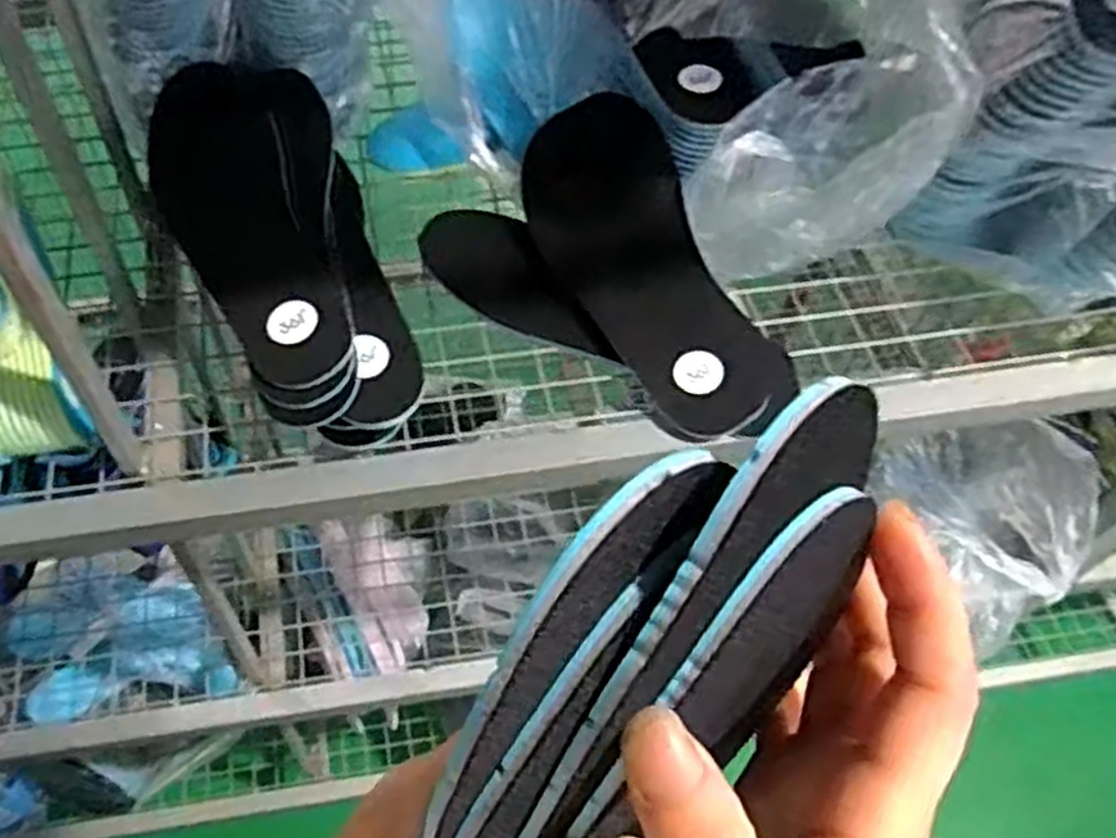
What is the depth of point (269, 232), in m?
0.499
